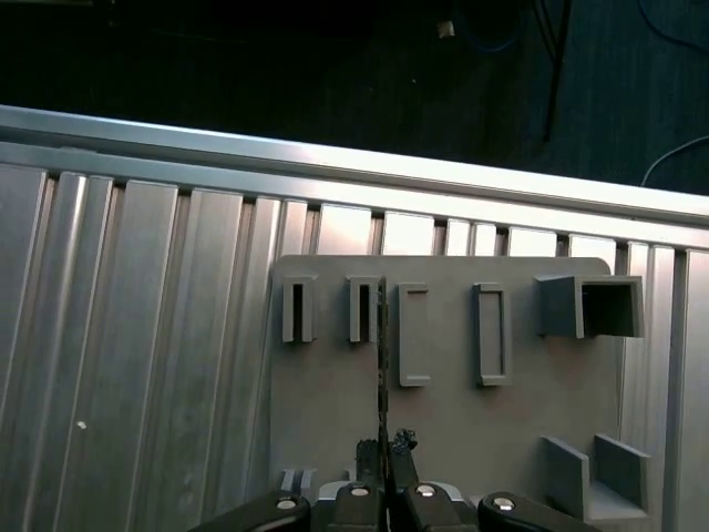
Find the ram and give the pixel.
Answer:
(382, 355)

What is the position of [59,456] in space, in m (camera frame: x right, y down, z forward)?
(-0.168, 0.105, 0.247)

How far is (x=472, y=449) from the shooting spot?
25.6cm

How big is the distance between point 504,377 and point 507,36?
118.0 cm

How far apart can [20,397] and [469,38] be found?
123.2 centimetres

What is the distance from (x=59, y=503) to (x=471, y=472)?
236 millimetres

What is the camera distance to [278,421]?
0.825 feet

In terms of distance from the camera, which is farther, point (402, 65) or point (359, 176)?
point (402, 65)

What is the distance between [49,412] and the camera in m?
0.249

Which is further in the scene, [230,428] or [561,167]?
[561,167]

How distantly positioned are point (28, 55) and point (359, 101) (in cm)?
82.8

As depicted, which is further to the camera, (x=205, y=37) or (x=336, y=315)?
(x=205, y=37)

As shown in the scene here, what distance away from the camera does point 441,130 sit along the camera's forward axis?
111.3 centimetres

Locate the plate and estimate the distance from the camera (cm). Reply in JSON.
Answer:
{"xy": [443, 433], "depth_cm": 25.5}

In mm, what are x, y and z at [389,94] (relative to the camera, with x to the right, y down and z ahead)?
(93, -451, 1115)

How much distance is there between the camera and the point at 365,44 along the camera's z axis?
112.6 cm

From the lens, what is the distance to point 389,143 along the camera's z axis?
3.613ft

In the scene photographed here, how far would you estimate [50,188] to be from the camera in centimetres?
26.3

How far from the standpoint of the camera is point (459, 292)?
0.862 feet
